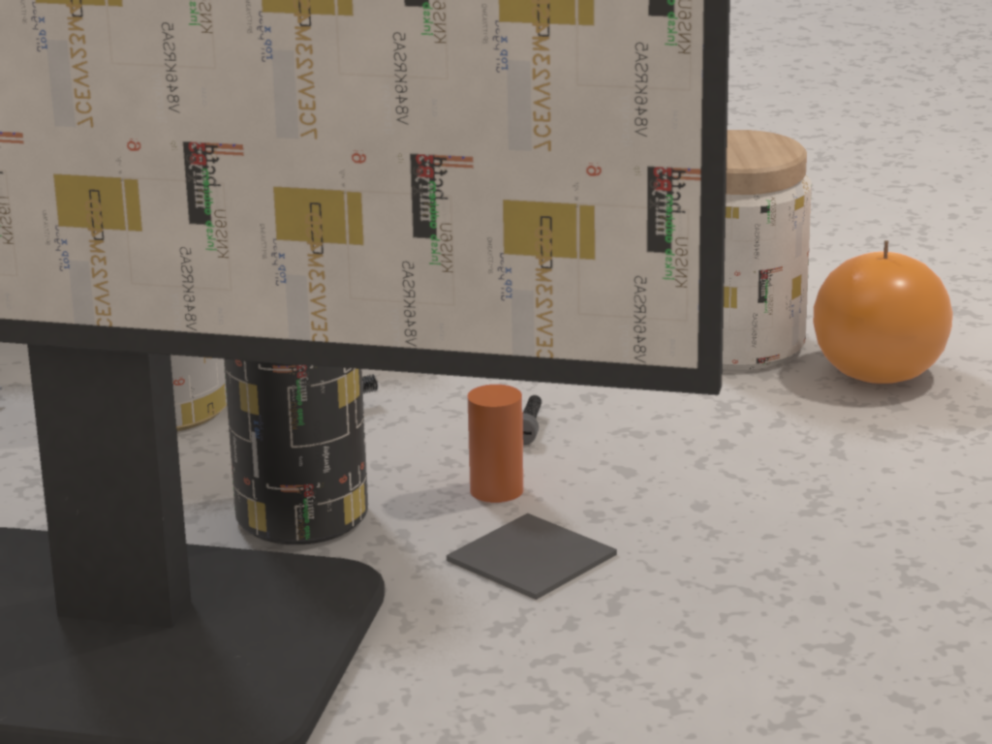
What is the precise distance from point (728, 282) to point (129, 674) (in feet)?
1.443

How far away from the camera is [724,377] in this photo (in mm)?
1295

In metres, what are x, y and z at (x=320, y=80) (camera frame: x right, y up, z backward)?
(-0.068, 0.113, -0.899)

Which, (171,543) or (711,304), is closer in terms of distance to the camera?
(711,304)

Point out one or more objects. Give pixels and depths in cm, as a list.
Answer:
- can [296,449]: 109.7 cm
- bolt [531,418]: 121.6 cm

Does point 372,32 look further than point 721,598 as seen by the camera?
No

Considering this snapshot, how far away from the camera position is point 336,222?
3.025ft

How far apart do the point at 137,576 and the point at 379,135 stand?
0.248 meters

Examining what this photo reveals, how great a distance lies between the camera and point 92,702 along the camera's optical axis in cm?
97.5

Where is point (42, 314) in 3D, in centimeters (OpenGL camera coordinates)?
(-19.1, 2.4, -97.0)

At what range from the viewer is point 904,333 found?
4.075ft

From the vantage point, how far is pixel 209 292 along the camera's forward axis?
3.109ft

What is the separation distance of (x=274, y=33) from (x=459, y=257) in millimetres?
113

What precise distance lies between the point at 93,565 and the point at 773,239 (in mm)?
440

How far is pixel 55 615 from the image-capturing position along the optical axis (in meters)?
1.044

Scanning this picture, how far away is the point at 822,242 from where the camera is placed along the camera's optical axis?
1486mm

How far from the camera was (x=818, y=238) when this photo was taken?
4.896 ft

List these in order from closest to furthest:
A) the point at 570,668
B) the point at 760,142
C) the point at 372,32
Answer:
the point at 372,32 < the point at 570,668 < the point at 760,142
